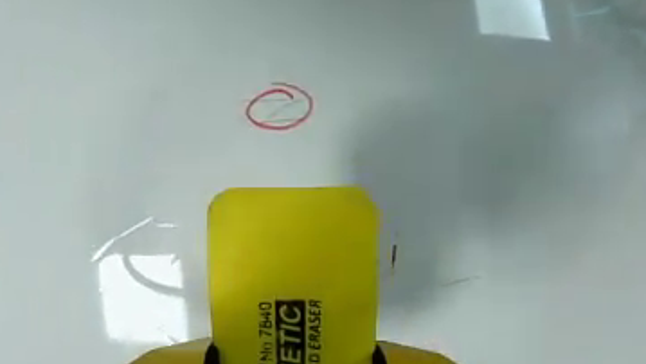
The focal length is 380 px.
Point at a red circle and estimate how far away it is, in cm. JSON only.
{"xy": [288, 91], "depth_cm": 21.4}
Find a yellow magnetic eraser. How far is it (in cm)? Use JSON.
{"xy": [292, 253], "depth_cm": 9.6}
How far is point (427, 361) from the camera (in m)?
0.086
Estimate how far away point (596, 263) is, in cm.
20.3
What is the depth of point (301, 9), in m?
0.214
